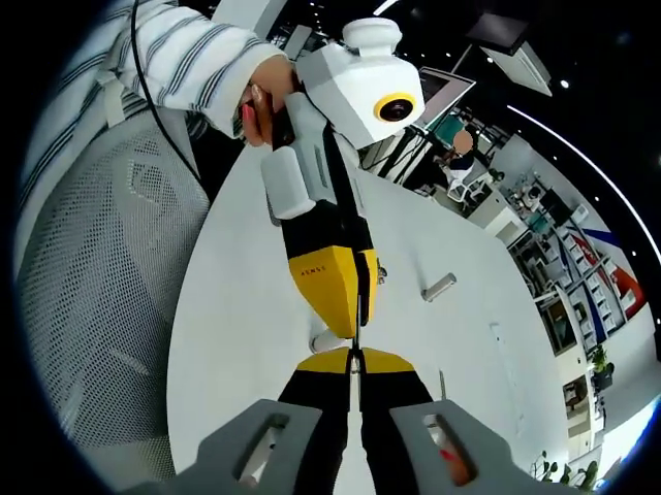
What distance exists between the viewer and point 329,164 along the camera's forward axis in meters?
0.14

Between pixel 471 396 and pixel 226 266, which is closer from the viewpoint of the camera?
pixel 226 266

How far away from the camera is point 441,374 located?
0.27m

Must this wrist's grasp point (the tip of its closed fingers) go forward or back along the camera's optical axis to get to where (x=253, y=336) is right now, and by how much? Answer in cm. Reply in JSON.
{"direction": "forward", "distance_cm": 7.1}

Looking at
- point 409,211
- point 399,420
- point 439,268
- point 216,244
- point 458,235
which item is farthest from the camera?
point 458,235

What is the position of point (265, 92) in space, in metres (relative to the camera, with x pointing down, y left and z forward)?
(-0.112, 0.055, 0.115)

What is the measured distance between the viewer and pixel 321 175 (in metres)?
0.10

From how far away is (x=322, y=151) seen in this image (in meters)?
0.11

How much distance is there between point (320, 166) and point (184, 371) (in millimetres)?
208

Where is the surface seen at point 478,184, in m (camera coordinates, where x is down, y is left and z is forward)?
(-1.122, -2.200, 2.990)

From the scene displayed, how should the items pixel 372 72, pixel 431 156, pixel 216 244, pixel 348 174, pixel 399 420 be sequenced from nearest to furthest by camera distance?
1. pixel 399 420
2. pixel 372 72
3. pixel 348 174
4. pixel 216 244
5. pixel 431 156

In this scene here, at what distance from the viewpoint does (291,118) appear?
9.1 centimetres

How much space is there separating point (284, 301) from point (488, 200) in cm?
369.4

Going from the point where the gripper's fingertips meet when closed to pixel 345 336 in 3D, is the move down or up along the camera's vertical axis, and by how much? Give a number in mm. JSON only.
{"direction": "up", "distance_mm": 18}

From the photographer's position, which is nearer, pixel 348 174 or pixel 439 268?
pixel 348 174

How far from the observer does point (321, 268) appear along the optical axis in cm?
9.8

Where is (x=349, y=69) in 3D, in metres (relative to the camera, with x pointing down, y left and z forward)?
(-0.094, -0.002, 0.083)

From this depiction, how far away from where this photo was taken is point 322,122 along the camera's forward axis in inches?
4.42

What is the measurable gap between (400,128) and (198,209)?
271 mm

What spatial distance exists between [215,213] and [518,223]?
13.473ft

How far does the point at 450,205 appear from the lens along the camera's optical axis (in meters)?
2.99

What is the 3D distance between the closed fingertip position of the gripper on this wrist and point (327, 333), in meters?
0.09

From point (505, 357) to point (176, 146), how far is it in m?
0.71

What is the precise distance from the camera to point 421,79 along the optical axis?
0.60 meters

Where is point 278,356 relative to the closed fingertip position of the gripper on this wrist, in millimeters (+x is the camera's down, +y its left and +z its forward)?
(44, 71, 71)

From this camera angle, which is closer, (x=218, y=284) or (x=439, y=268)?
(x=218, y=284)

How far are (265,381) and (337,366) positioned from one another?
0.440ft
